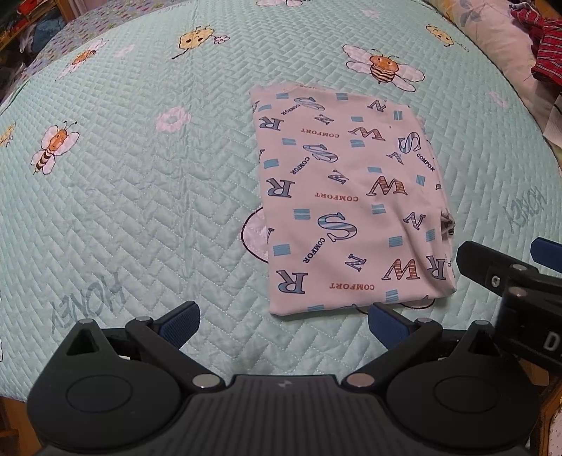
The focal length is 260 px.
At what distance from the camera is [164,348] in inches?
2.94

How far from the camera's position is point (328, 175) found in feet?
0.775

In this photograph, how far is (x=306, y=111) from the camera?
26.7cm

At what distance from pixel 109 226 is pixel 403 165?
0.322m

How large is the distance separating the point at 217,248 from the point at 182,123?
0.181 m

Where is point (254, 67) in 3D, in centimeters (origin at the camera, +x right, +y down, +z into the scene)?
(-4.5, -26.7, 33.4)

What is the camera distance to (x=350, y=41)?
1.195 ft

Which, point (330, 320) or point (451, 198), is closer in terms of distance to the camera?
point (330, 320)

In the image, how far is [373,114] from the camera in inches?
10.54

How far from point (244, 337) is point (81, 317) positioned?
0.188 meters

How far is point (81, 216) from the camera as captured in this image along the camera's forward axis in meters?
0.254

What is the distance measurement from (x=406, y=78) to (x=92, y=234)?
1.629 feet

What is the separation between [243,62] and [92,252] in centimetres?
34.7

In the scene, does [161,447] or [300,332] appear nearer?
[161,447]

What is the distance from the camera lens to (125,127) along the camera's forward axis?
30.0cm

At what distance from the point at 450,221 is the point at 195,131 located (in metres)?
0.300

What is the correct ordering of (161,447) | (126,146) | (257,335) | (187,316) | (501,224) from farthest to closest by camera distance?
(126,146)
(501,224)
(257,335)
(187,316)
(161,447)

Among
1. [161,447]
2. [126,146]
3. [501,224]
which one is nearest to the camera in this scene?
[161,447]

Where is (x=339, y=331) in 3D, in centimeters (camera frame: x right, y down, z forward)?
(4.7, 7.7, 21.4)

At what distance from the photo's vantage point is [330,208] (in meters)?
0.226

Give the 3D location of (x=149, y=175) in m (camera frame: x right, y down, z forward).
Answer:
(-0.156, -0.077, 0.269)

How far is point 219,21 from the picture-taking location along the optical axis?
40.9 centimetres
